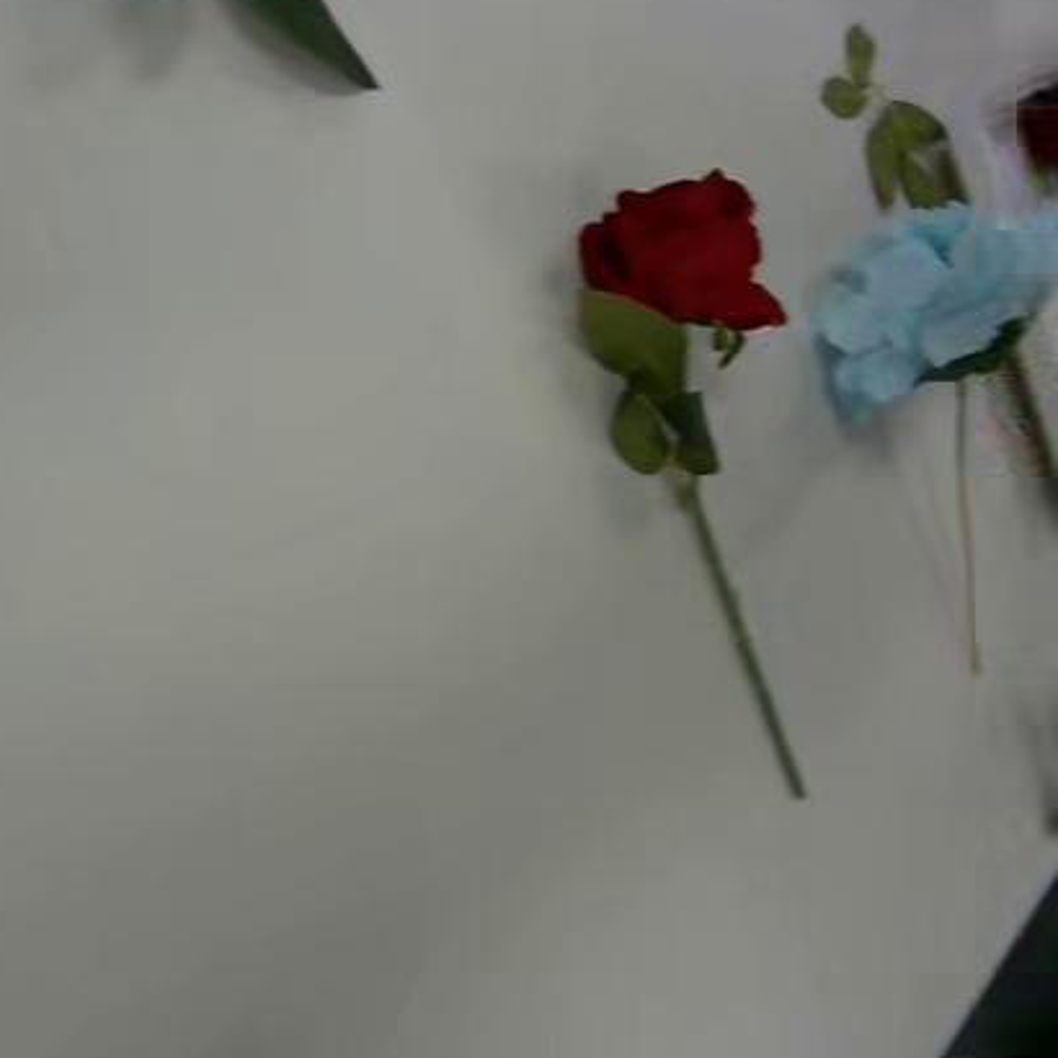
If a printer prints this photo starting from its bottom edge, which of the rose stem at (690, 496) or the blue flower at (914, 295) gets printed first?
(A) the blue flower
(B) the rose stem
B
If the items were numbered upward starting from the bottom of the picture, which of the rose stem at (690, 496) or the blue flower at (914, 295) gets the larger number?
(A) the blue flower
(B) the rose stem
A
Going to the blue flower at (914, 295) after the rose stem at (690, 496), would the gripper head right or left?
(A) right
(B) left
A
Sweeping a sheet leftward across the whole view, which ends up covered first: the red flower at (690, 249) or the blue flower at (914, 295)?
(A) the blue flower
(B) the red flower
A
